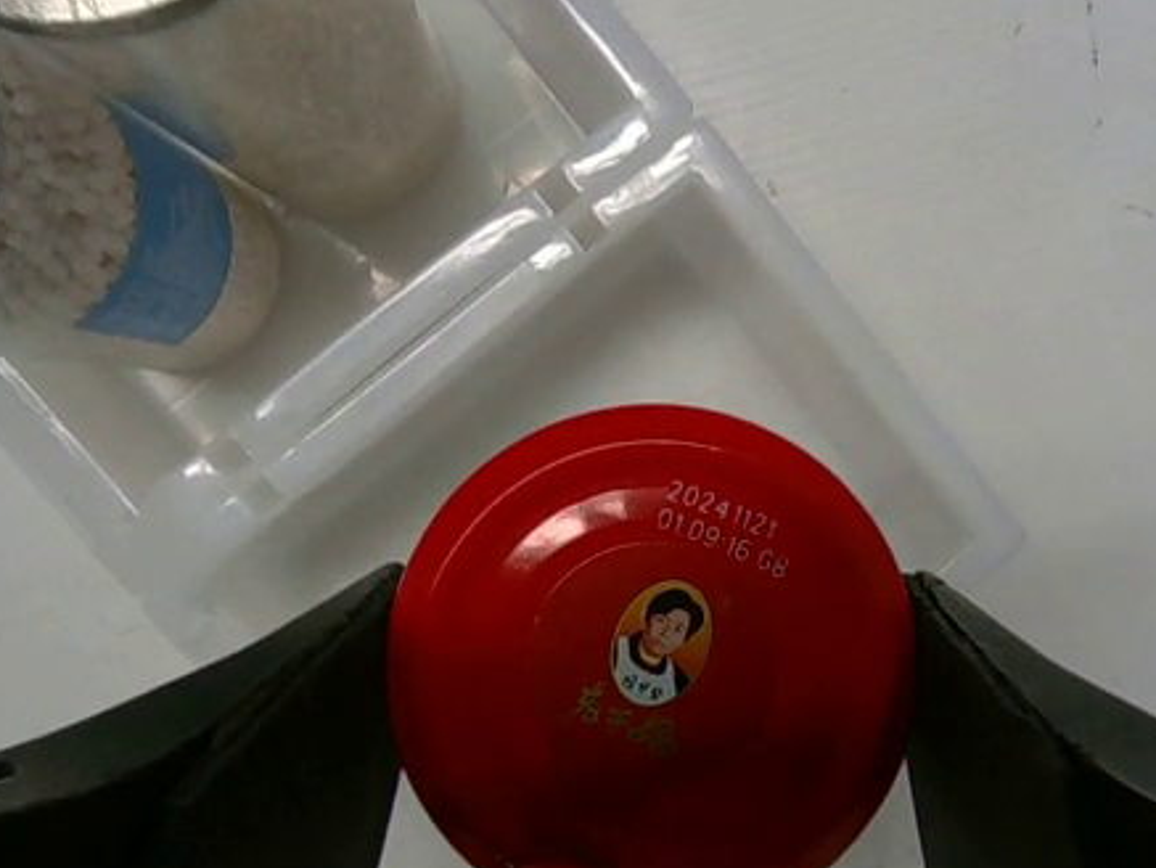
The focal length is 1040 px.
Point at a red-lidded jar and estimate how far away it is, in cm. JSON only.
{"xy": [654, 609], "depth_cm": 12.1}
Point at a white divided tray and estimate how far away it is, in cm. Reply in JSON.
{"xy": [588, 258], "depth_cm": 22.0}
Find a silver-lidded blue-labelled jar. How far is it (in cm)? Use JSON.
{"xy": [35, 223], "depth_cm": 17.2}
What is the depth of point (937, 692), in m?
0.12
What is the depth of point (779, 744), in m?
0.12
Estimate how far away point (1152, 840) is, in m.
0.07
